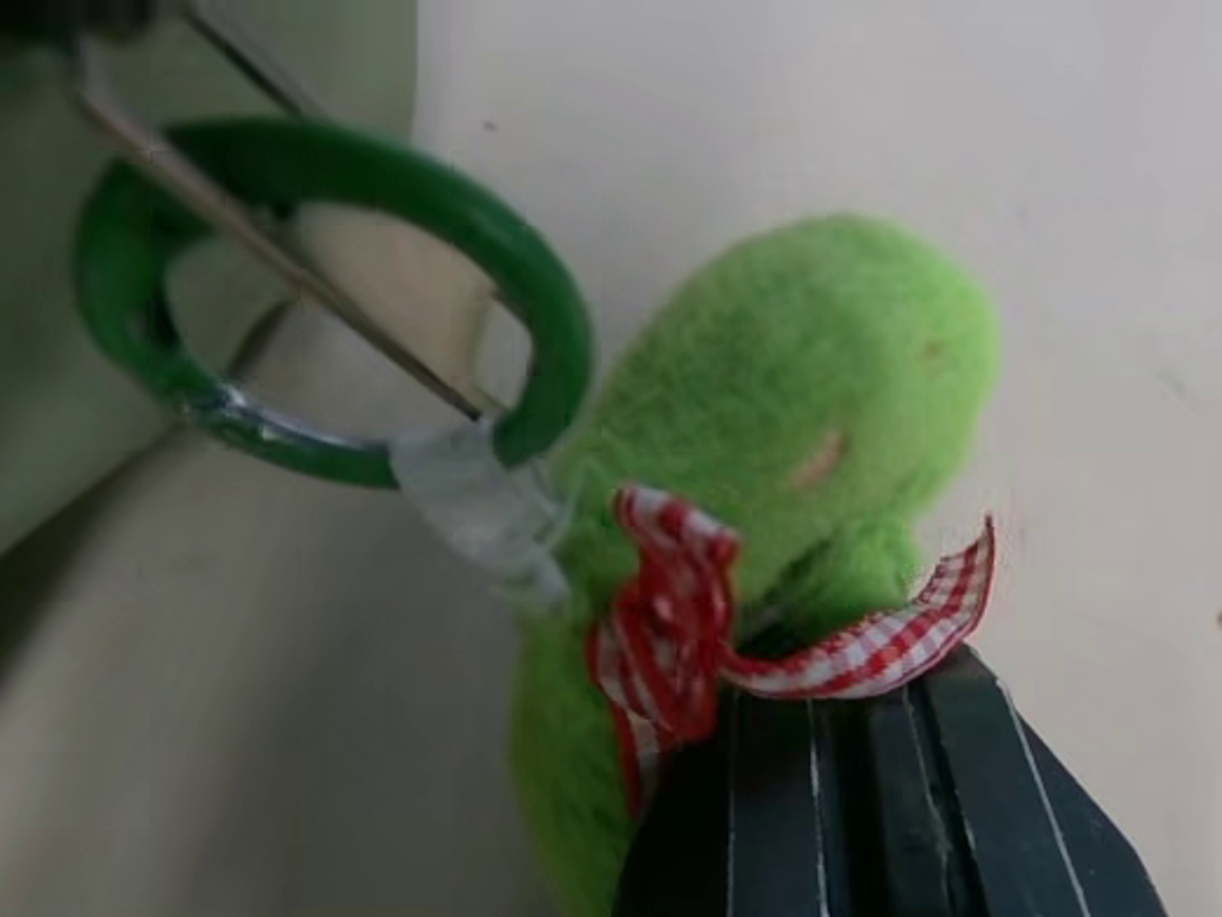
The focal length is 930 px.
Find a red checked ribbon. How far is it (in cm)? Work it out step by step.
Pixel: (661, 657)
Edge pixels: (587, 646), (913, 677)
Apparent size = sqrt((913 - 587)^2 + (677 - 646)^2) = 327 px
Real size ≈ 2.5 cm
Depth = focal length * real size / apparent size = 930 * 2.5 / 327 = 7.1 cm
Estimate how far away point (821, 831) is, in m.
0.062
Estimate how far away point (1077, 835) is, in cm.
6.3
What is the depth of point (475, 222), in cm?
6.5
